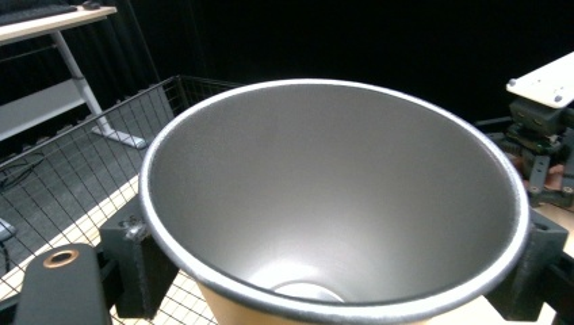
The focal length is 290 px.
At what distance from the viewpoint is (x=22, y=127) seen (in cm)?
162.7

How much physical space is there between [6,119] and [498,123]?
214.3 cm

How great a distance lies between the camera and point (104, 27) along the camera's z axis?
2051mm

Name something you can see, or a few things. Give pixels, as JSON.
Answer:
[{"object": "cup", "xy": [325, 203]}]

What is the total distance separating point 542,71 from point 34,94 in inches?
86.07

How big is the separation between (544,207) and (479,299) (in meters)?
0.17

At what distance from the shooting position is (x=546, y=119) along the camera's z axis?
10.67 inches

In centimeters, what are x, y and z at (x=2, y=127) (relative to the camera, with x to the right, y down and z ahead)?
(-151.9, -18.5, 155.7)

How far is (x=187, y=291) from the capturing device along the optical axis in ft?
1.00

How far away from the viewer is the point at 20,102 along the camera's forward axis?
1.60m

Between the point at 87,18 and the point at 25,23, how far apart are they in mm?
232

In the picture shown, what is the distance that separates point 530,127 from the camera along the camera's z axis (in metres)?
0.30

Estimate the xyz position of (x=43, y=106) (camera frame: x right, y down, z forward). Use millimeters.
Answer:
(-1412, -328, 1692)

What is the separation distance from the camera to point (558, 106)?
256 mm

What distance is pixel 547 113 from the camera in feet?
0.89
